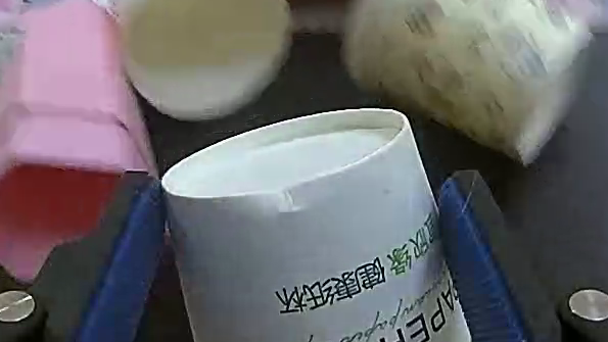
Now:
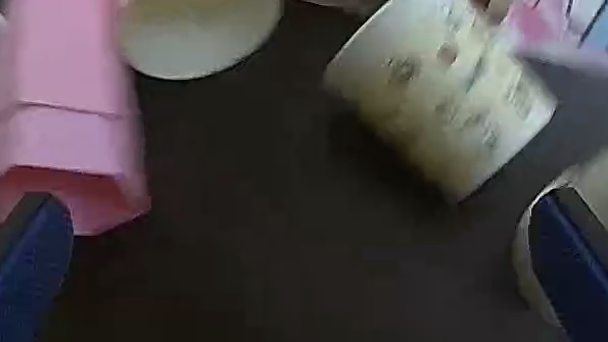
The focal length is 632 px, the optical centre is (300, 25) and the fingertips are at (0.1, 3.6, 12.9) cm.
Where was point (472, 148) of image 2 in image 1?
[520, 84]
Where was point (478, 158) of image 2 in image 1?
[531, 95]
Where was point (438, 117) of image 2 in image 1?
[473, 60]
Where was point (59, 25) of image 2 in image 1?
[60, 47]
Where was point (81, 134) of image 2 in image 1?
[86, 136]
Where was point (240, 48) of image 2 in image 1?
[254, 82]
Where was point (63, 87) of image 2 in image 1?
[65, 93]
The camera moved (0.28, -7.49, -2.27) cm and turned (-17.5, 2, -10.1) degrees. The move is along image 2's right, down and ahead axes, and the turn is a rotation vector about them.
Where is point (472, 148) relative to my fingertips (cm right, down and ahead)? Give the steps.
Same point in image 1: (520, 84)
Lens distortion: small
Without the rotation = (520, 84) rotated by (17.5, -2, 10.1) degrees = (501, -74)
Parallax in y = -74 - 148 = -222 px
Pixels from centre = -74 - 25 = -99 px
Depth = (focal length * move down - pixels from centre * move ahead) / parallax = (632 * (-7.49) - (-99) * (-2.27)) / (-222) = (-4733.68 - 224.73) / (-222) = -4958.41 / (-222) = 22.3 cm
Right of the camera: about 6.3 cm
Down from the camera: about 4.5 cm
From the fingertips = (right, down, depth) - fingertips = (6.3, 4.5, 22.3) - (0.1, 3.6, 12.9) = (6.2, 0.9, 9.4) cm
Between the fingers? no
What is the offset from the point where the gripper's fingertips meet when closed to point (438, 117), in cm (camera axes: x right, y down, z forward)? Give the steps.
Same point in image 1: (473, 60)
Lens distortion: small
Without the rotation = (473, 60) rotated by (17.5, -2, 10.1) degrees = (461, -106)
Parallax in y = -106 - 117 = -223 px
Pixels from centre = -106 - 25 = -131 px
Depth = (focal length * move down - pixels from centre * move ahead) / parallax = (632 * (-7.49) - (-131) * (-2.27)) / (-223) = (-4733.68 - 297.37) / (-223) = -5031.05 / (-223) = 22.6 cm
Right of the camera = (x - centre x) * depth / focal length = (438 - 300) * 22.6 / 632 = 4.9 cm
Down from the camera = (y - centre y) * depth / focal length = (117 - 25) * 22.6 / 632 = 3.3 cm
From the fingertips = (right, down, depth) - fingertips = (4.9, 3.3, 22.6) - (0.1, 3.6, 12.9) = (4.8, -0.3, 9.7) cm
Between the fingers? no
